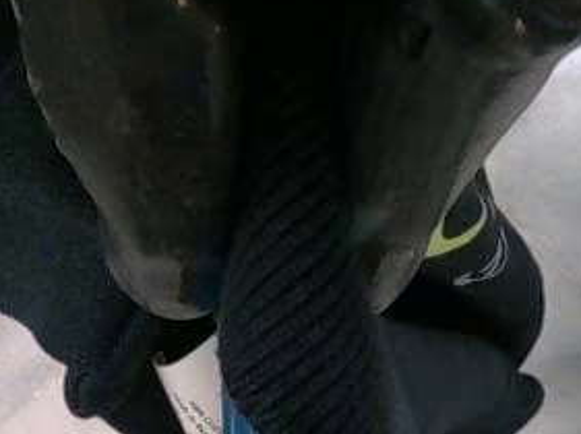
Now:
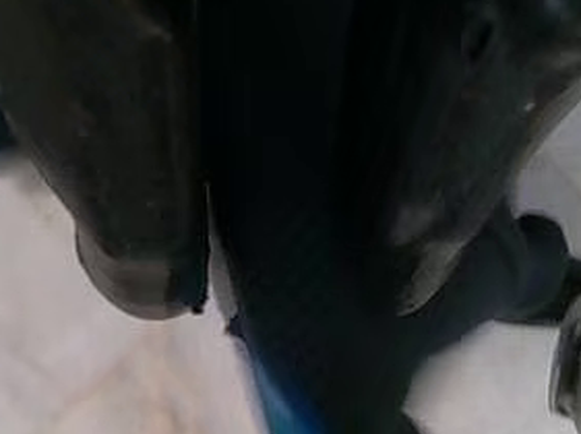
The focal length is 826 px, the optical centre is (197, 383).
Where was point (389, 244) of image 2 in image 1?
on the gripper
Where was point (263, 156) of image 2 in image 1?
moved
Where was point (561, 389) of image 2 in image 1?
out of view
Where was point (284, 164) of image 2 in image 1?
moved
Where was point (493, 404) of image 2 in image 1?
out of view
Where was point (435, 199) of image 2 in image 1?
on the gripper
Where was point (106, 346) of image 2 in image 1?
out of view
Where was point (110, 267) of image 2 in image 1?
on the gripper
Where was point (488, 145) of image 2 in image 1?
on the gripper
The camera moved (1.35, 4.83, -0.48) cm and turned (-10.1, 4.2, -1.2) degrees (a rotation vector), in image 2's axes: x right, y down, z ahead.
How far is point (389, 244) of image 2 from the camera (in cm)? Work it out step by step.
In image 1: it moves with the camera, so can't triangulate
Depth ~ 7.7 cm
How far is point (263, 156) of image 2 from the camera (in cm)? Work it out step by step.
In image 1: it moved, so can't triangulate
Depth ~ 8.0 cm
